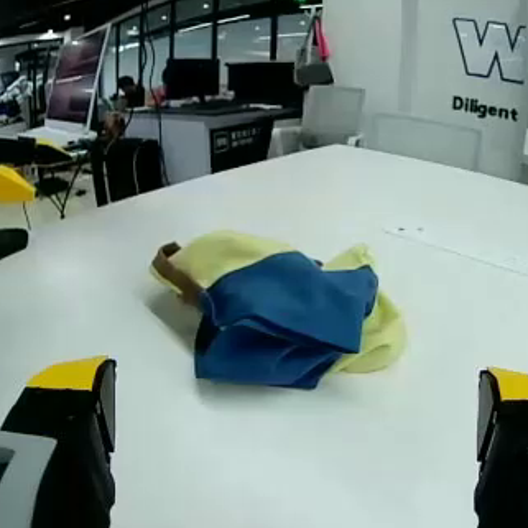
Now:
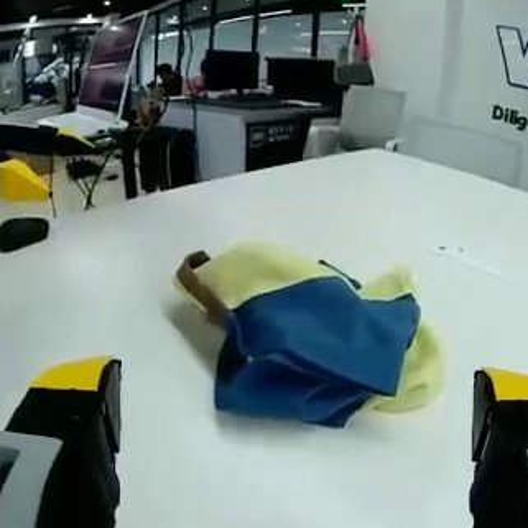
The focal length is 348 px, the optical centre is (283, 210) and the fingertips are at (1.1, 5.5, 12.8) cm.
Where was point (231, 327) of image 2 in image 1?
[206, 305]
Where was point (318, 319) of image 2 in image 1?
[282, 288]
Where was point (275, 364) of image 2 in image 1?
[245, 328]
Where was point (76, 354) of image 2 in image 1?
[68, 353]
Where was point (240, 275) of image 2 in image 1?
[211, 257]
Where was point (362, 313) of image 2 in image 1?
[322, 281]
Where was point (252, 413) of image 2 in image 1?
[229, 379]
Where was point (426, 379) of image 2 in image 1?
[388, 340]
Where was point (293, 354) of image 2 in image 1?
[261, 318]
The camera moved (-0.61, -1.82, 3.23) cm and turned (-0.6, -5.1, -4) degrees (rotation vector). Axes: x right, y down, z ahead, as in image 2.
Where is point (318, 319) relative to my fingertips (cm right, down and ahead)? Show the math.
In image 1: (282, 288)
Lens distortion: too large to triangulate
Depth by eye ≈ 23.5 cm
Right of the camera ≈ 2.4 cm
Down from the camera ≈ 7.7 cm
Offset = (right, down, depth) − fingertips = (2.4, 7.7, 23.5) − (1.1, 5.5, 12.8) = (1.3, 2.2, 10.7) cm
Between the fingers? no
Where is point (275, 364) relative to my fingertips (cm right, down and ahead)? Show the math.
In image 1: (245, 328)
Lens distortion: too large to triangulate
Depth by eye ≈ 21.2 cm
Right of the camera ≈ -0.5 cm
Down from the camera ≈ 10.1 cm
Offset = (right, down, depth) − fingertips = (-0.5, 10.1, 21.2) − (1.1, 5.5, 12.8) = (-1.6, 4.6, 8.4) cm
Between the fingers? no
